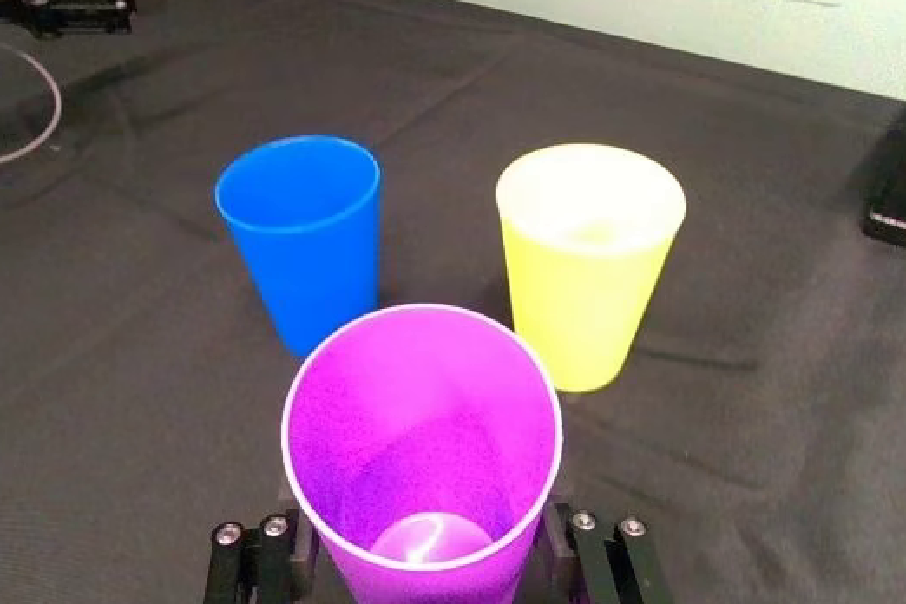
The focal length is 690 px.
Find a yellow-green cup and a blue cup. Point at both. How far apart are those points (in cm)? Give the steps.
Yellow-green cup: at (590, 210), depth: about 27.0 cm
Blue cup: at (297, 202), depth: about 29.7 cm
Offset in the image plane: about 11.9 cm
Depth offset = 29.7 - 27.0 = 2.7 cm
Distance = sqrt(offset in the image plane^2 + depth offset^2) = sqrt(11.9^2 + 2.7^2) = 12.2 cm
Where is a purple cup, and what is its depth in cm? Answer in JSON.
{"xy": [420, 427], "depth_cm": 18.2}
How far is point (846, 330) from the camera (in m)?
0.287
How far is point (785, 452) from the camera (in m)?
0.247
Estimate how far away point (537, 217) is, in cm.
26.8
